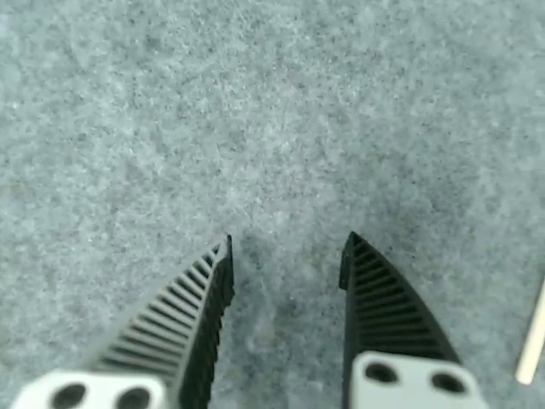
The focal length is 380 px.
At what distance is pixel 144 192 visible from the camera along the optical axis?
0.132m

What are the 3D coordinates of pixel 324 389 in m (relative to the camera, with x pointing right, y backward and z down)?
(0.020, -0.145, 0.069)

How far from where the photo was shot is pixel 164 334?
0.088 m

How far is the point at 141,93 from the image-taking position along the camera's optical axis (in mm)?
131

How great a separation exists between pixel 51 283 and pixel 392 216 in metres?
0.123

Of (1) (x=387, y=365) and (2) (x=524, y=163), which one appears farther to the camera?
(2) (x=524, y=163)

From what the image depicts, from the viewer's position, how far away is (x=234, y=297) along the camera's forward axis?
0.139 meters

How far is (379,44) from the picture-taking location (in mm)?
143

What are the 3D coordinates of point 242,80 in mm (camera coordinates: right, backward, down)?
(-10, -136, -44)

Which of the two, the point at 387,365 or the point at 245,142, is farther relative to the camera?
the point at 245,142

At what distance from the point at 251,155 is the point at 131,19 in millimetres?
60

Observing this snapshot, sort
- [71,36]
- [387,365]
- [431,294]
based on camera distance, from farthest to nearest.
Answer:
[431,294]
[71,36]
[387,365]

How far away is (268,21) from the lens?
0.137 metres

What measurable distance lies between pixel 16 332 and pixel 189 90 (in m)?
0.100

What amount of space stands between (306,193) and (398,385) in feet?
0.264

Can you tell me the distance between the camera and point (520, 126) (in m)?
0.154

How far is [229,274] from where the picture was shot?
0.400 ft

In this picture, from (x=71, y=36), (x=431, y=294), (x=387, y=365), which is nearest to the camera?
(x=387, y=365)

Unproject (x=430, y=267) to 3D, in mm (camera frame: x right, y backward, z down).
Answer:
(62, -150, 24)

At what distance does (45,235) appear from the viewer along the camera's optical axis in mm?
128

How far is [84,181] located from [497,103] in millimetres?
156

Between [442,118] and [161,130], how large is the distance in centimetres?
10.5

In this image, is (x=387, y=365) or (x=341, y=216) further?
(x=341, y=216)
